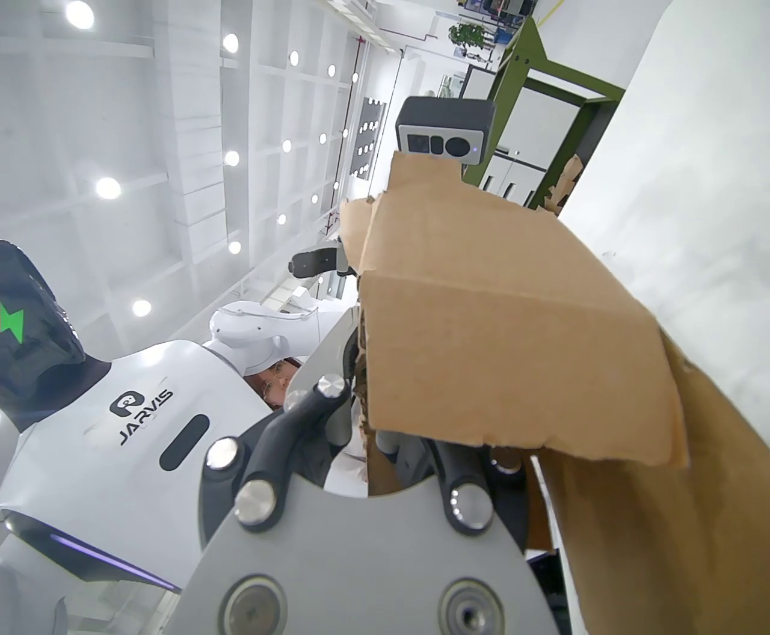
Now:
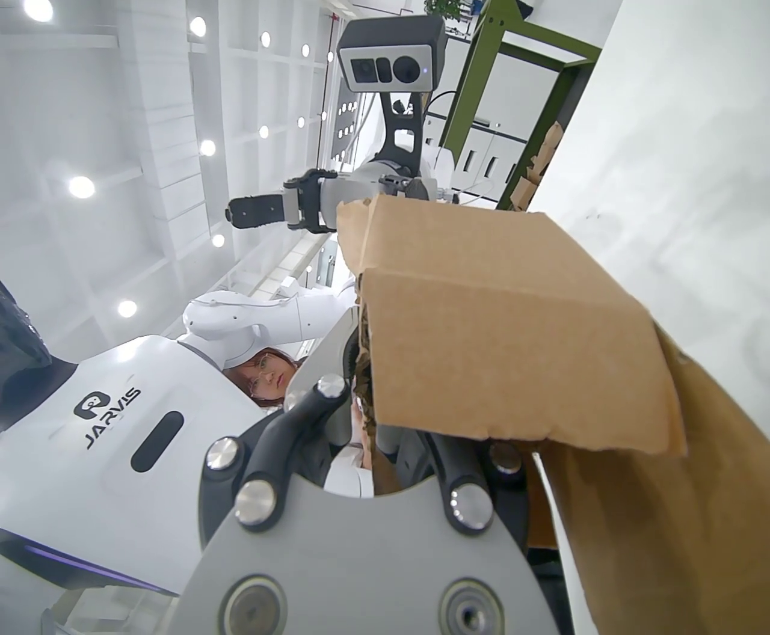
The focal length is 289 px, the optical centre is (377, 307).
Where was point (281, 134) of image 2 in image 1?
[302, 149]
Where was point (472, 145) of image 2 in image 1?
[491, 171]
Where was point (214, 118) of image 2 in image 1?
[240, 130]
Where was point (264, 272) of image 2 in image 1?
[277, 280]
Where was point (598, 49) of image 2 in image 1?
[620, 90]
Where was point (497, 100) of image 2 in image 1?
[519, 130]
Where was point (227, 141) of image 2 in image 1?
[251, 153]
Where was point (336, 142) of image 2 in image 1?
[356, 158]
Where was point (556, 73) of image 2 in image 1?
[577, 108]
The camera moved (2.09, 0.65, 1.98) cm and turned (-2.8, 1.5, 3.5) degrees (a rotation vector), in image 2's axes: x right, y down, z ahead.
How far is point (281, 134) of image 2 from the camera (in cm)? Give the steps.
Same point in image 1: (302, 149)
Lens distortion: small
Corrected for the turn = (302, 149) rotated by (2.8, -1.5, -3.5) degrees = (281, 134)
Parallax in x = 281 − 281 = 0 px, too small to triangulate
Estimated depth ≈ 519.0 cm
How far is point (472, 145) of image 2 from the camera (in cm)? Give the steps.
Same point in image 1: (491, 171)
Lens distortion: small
Corrected for the turn = (491, 171) rotated by (2.8, -1.5, -3.5) degrees = (476, 148)
Parallax in x = 476 − 472 = 4 px, too small to triangulate
Estimated depth ≈ 135.9 cm
